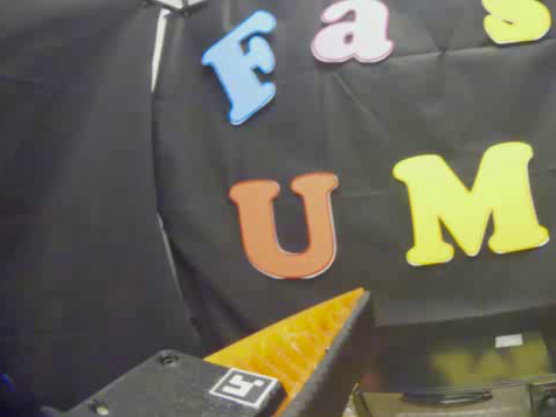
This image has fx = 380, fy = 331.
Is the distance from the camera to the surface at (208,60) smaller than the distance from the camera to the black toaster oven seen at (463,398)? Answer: no
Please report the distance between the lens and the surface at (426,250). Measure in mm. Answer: 842 millimeters
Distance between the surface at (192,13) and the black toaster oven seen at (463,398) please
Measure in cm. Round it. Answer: 147 centimeters
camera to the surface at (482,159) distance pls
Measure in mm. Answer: 781 millimeters
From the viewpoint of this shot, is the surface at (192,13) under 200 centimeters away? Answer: yes
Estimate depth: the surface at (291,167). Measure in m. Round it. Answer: 1.00 meters
